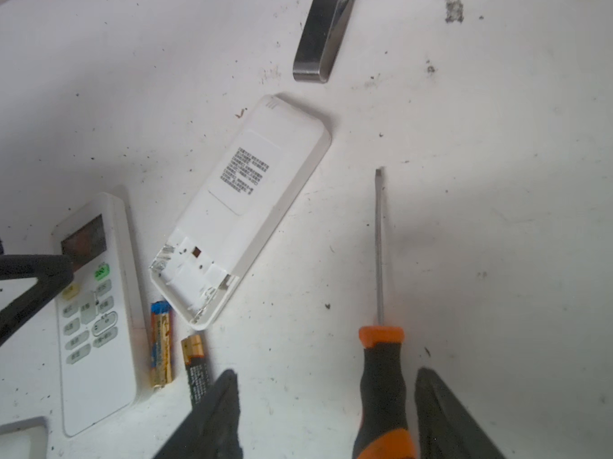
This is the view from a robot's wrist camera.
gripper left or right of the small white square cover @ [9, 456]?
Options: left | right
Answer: right
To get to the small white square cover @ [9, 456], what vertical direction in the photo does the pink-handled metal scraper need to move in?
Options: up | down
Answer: down
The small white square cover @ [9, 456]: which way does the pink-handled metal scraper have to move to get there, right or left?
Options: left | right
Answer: left
